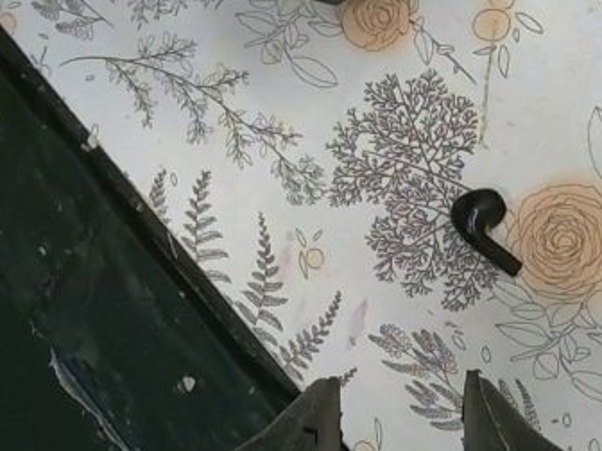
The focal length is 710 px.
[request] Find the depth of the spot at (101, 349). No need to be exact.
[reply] 30cm.
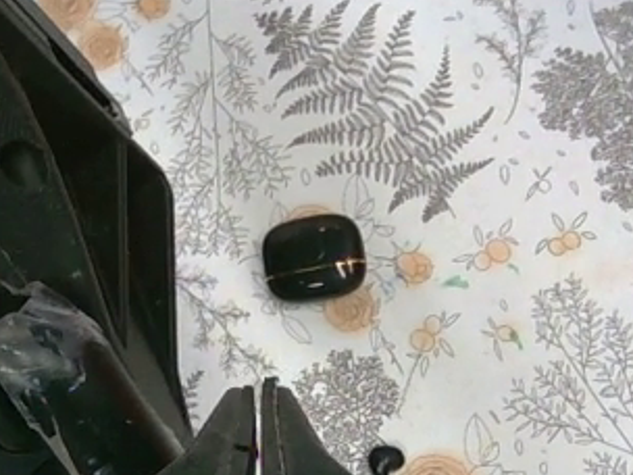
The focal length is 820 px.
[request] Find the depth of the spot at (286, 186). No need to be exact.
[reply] 45cm.
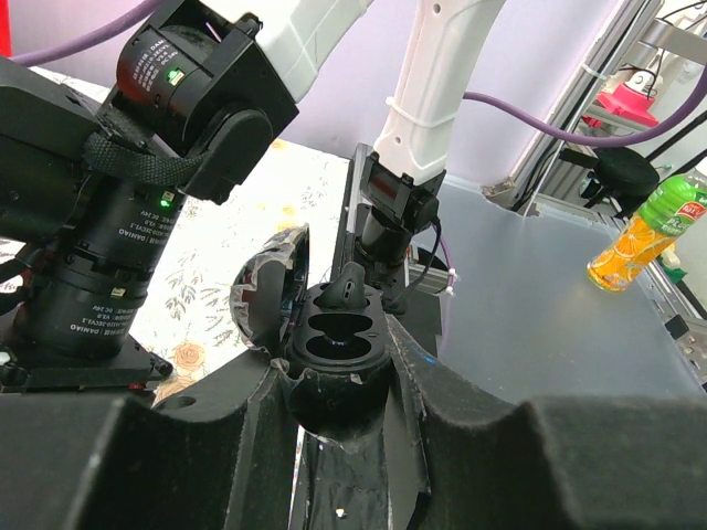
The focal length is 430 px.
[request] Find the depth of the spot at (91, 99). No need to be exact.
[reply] 21cm.
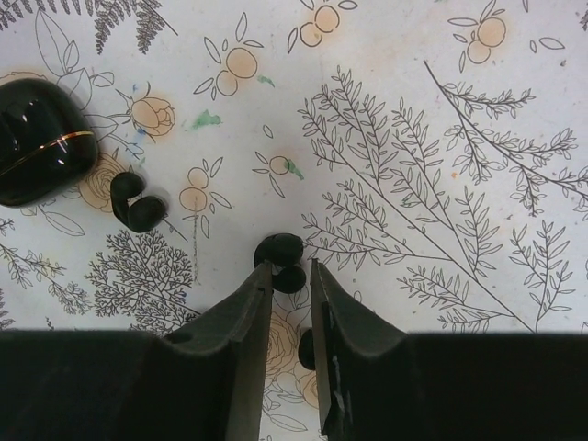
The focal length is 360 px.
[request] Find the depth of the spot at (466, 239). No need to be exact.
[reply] 15cm.
